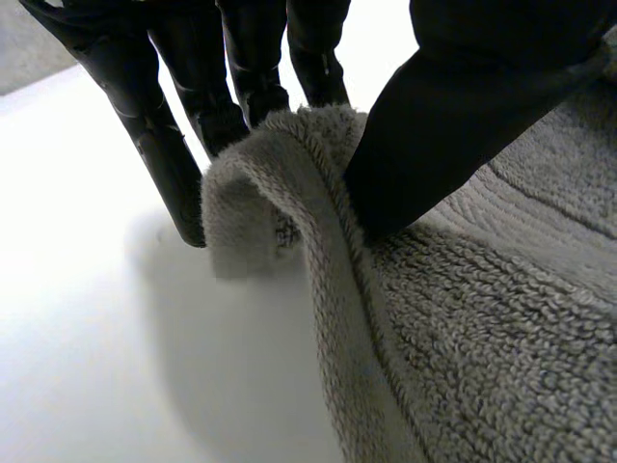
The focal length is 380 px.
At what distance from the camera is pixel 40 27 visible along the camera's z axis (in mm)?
496

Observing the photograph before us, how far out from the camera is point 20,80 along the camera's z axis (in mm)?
504

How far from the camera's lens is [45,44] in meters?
0.506

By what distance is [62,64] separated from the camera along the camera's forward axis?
0.524 meters

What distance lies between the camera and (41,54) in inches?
19.98

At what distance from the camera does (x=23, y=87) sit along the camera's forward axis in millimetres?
508
